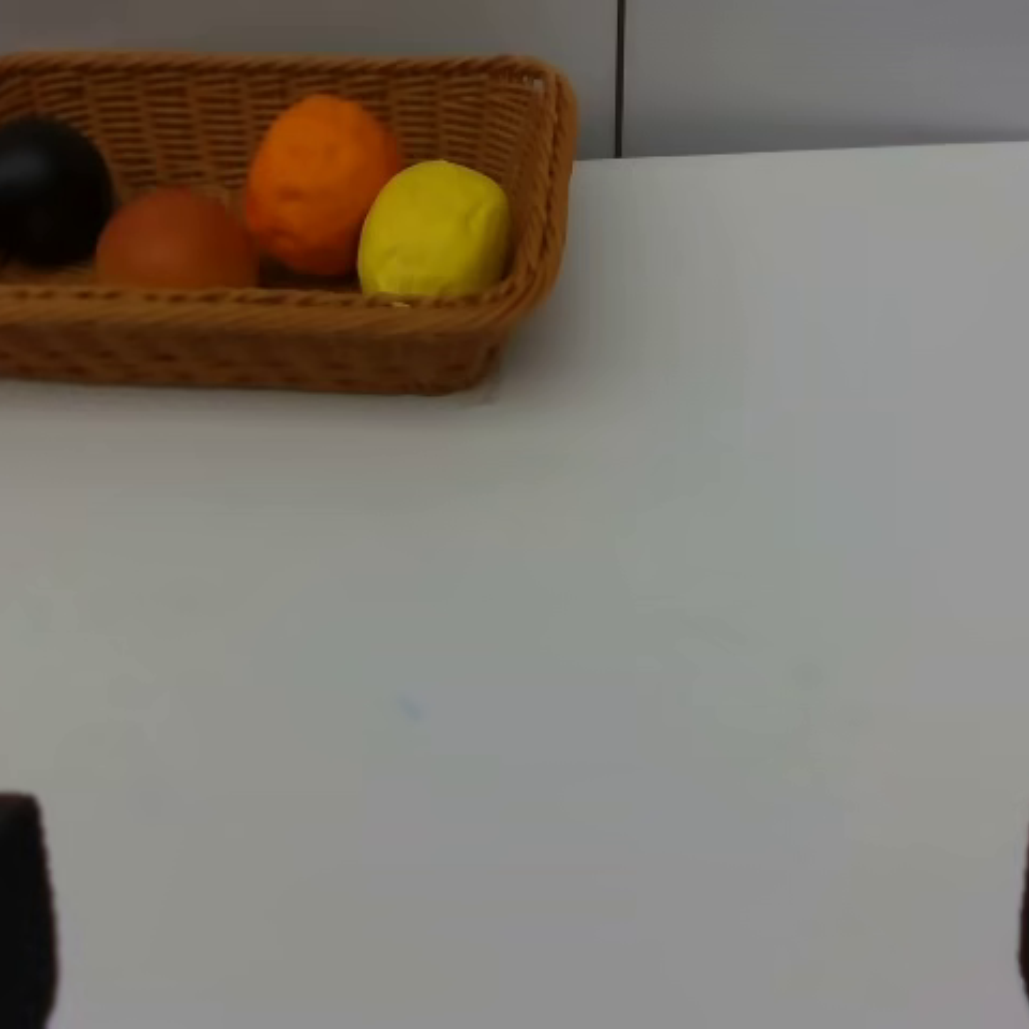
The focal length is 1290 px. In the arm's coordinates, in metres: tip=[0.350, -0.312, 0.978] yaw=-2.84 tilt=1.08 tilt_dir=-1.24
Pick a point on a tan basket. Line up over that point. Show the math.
Tan basket: at (198, 333)
Going straight down, the gripper lands: below the picture
Error right in the picture ≈ -0.131 m
Error up in the picture ≈ 0.328 m
Picture right, in the arm's axes = (cos(yaw), sin(yaw)) = (cos(-2.84), sin(-2.84)) = (-0.955, -0.297)
Picture up, in the arm's axes = (-sin(yaw), cos(yaw)) = (0.297, -0.955)
Move = error right × picture right + error up × picture up = -0.131 × (-0.955, -0.297) + 0.328 × (0.297, -0.955) = (0.223, -0.274) m
Target = tip + move = (0.350, -0.312) + (0.223, -0.274) = (0.573, -0.586) m
Distance to move = √(0.223² + (-0.274)²) = 0.353 m
Lined up already (within 0.02 m)? 0.353 ≥ 0.02, so no
